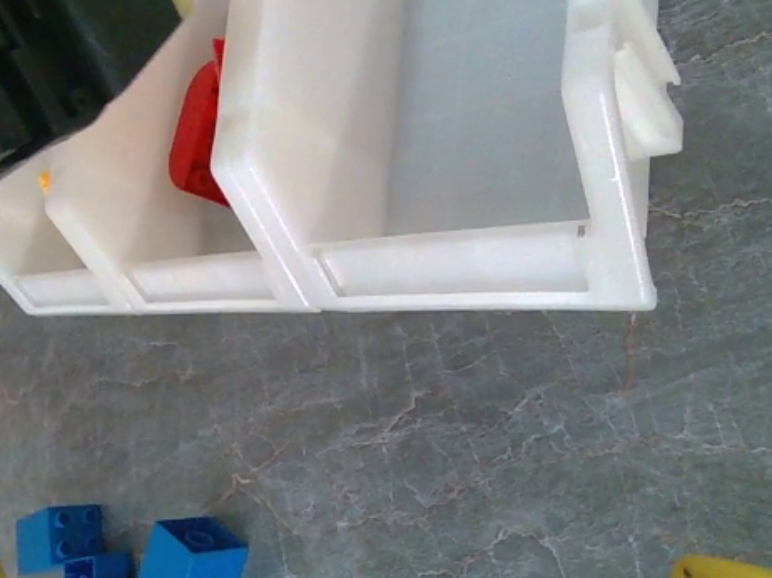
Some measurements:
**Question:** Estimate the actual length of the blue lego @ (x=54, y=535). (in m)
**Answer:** It measures roughly 0.048 metres.

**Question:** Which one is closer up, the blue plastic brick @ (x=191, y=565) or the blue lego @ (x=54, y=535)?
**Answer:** The blue plastic brick, I think.

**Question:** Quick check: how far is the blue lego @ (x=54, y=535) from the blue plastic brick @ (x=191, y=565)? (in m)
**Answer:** 0.121 metres

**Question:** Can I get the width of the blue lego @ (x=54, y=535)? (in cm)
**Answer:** I'd estimate 3.0 centimetres.

